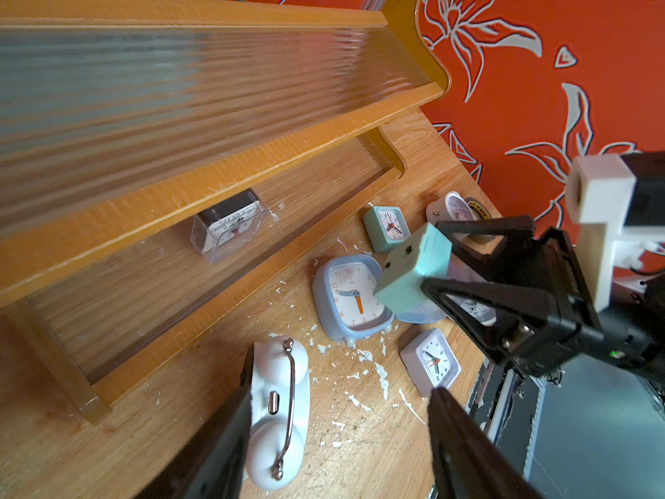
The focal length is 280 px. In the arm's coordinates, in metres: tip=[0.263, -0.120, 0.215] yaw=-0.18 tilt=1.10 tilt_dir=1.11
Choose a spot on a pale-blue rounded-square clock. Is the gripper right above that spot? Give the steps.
Pale-blue rounded-square clock: pixel (352, 314)
Going straight down, the gripper lands at: (226, 416)
Error right in the image ≈ 0.117 m
Error up in the image ≈ 0.096 m
Image right, in the arm's axes = (cos(yaw), sin(yaw)) = (cos(-0.18), sin(-0.18)) = (0.984, -0.179)
Image up, in the arm's axes = (-sin(yaw), cos(yaw)) = (0.179, 0.984)
Move = error right × image right + error up × image up = 0.117 × (0.984, -0.179) + 0.096 × (0.179, 0.984) = (0.132, 0.074) m
Goal = tip + move = (0.263, -0.120) + (0.132, 0.074) = (0.395, -0.046) m
Distance to move = √(0.132² + 0.074²) = 0.151 m
Lined up (within 0.02 m)? 0.151 ≥ 0.02, so no
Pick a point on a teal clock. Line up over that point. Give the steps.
Teal clock: pixel (386, 224)
Going straight down, the gripper lands at: (226, 416)
Error right in the image ≈ 0.179 m
Error up in the image ≈ 0.235 m
Image right, in the arm's axes = (cos(yaw), sin(yaw)) = (cos(-0.18), sin(-0.18)) = (0.984, -0.179)
Image up, in the arm's axes = (-sin(yaw), cos(yaw)) = (0.179, 0.984)
Move = error right × image right + error up × image up = 0.179 × (0.984, -0.179) + 0.235 × (0.179, 0.984) = (0.218, 0.199) m
Goal = tip + move = (0.263, -0.120) + (0.218, 0.199) = (0.481, 0.079) m
Distance to move = √(0.218² + 0.199²) = 0.295 m
Lined up before the move (within 0.02 m)? 0.295 ≥ 0.02, so no
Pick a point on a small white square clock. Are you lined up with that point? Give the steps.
Small white square clock: pixel (427, 356)
Going straight down, the gripper lands at: (226, 416)
Error right in the image ≈ 0.229 m
Error up in the image ≈ 0.064 m
Image right, in the arm's axes = (cos(yaw), sin(yaw)) = (cos(-0.18), sin(-0.18)) = (0.984, -0.179)
Image up, in the arm's axes = (-sin(yaw), cos(yaw)) = (0.179, 0.984)
Move = error right × image right + error up × image up = 0.229 × (0.984, -0.179) + 0.064 × (0.179, 0.984) = (0.237, 0.022) m
Goal = tip + move = (0.263, -0.120) + (0.237, 0.022) = (0.500, -0.098) m
Distance to move = √(0.237² + 0.022²) = 0.238 m
Lined up (within 0.02 m)? 0.238 ≥ 0.02, so no
